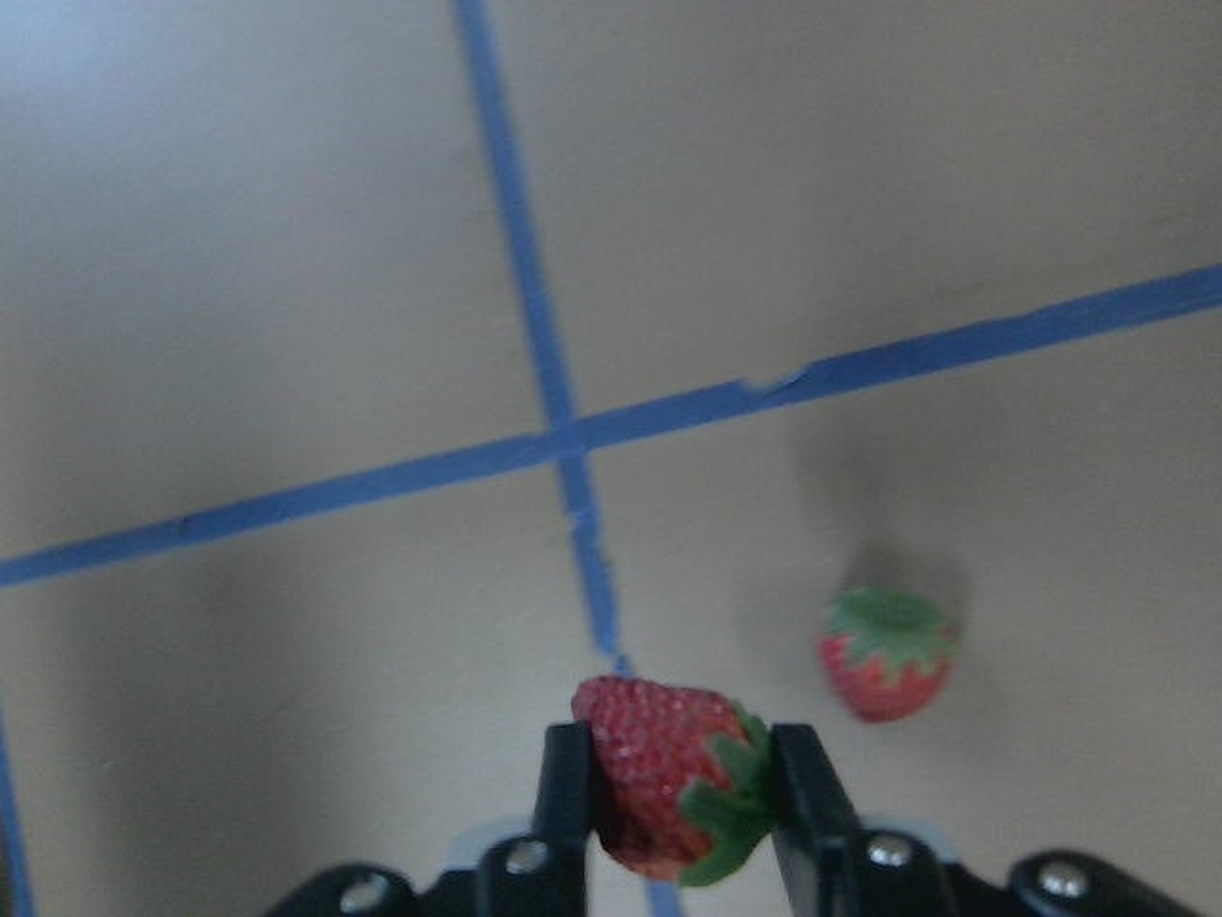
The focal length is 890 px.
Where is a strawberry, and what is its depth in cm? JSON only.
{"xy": [684, 810], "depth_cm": 13.9}
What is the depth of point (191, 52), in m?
0.296
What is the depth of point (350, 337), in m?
0.277
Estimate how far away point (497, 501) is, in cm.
26.2
